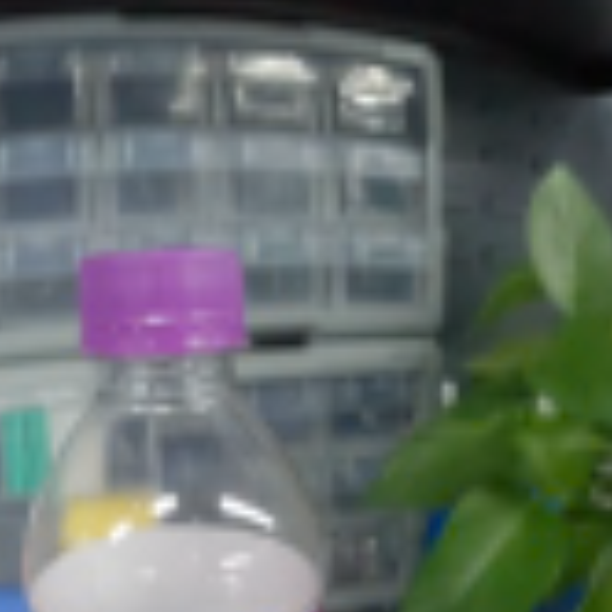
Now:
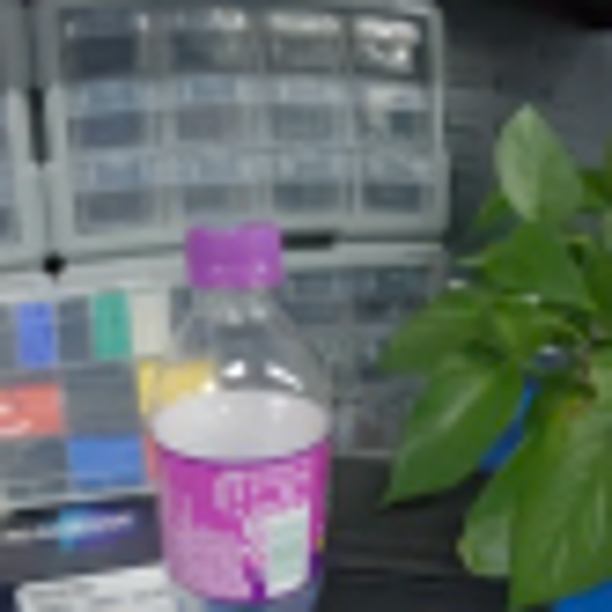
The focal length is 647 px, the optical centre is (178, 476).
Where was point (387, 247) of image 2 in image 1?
[371, 347]
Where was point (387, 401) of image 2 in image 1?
[365, 534]
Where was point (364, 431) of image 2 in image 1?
[340, 570]
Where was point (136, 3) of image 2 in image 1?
[72, 40]
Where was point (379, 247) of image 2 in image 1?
[362, 347]
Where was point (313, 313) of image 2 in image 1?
[282, 430]
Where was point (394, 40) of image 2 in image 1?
[383, 93]
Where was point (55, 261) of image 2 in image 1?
out of view
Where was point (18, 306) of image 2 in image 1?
out of view
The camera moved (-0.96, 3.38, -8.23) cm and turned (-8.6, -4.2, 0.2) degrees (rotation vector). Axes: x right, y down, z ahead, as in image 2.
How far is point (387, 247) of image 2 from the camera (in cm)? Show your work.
In image 1: (371, 347)
Lens distortion: too large to triangulate
Estimated depth ≈ 41.8 cm
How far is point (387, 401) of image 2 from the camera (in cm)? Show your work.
In image 1: (365, 534)
Lens distortion: too large to triangulate
Estimated depth ≈ 47.9 cm
